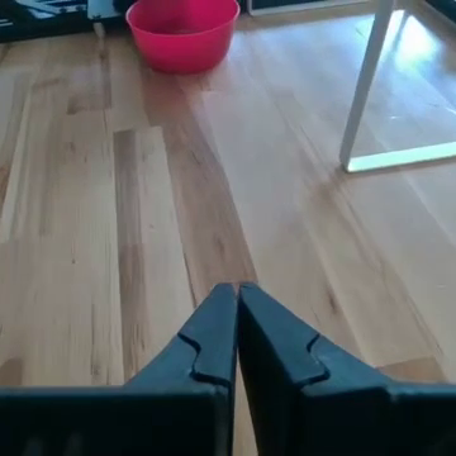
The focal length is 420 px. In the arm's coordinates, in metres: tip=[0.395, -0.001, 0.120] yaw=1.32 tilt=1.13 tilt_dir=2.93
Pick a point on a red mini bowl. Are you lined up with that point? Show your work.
Red mini bowl: at (194, 50)
Going straight down, the gripper lands: below the picture
Offset right in the picture ≈ -0.025 m
Offset up in the picture ≈ 0.353 m
Picture right, in the arm's axes = (cos(yaw), sin(yaw)) = (cos(1.32), sin(1.32)) = (0.248, 0.969)
Picture up, in the arm's axes = (-sin(yaw), cos(yaw)) = (-0.969, 0.248)
Move = offset right × picture right + offset up × picture up = -0.025 × (0.248, 0.969) + 0.353 × (-0.969, 0.248) = (-0.348, 0.063) m
Goal = tip + move = (0.395, -0.001) + (-0.348, 0.063) = (0.047, 0.062) m
Distance to move = √((-0.348)² + 0.063²) = 0.354 m
Lined up (within 0.02 m)? 0.354 ≥ 0.02, so no
